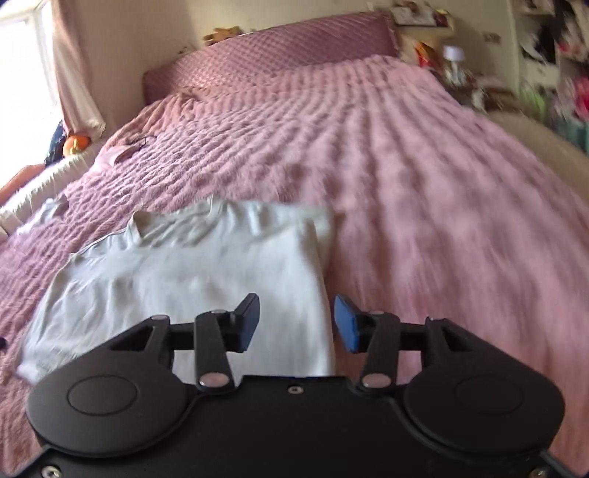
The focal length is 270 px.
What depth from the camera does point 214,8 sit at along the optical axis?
1.596m

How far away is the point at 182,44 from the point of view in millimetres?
1771

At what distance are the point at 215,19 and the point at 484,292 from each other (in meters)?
2.495

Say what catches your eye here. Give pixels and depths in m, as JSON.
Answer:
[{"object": "purple pillow", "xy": [279, 51], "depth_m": 1.577}]

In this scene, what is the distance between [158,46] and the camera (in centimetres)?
175.6

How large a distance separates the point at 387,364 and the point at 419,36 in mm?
2199

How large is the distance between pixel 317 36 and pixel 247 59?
1.709 feet

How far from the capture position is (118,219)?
50.8 centimetres

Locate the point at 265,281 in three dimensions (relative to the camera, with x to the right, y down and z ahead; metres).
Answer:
(-0.029, 0.045, 0.271)

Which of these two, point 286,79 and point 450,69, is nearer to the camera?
point 450,69

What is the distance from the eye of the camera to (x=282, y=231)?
0.328 m

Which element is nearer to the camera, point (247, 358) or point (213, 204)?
point (247, 358)

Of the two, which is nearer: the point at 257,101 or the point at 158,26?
the point at 257,101

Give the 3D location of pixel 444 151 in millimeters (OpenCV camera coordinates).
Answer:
(259, -148, 407)

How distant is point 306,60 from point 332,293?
1.846 meters

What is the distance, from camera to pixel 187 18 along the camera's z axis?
5.365 ft

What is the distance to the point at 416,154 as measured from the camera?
42.5 cm

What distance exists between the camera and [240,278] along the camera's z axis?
28.3 cm
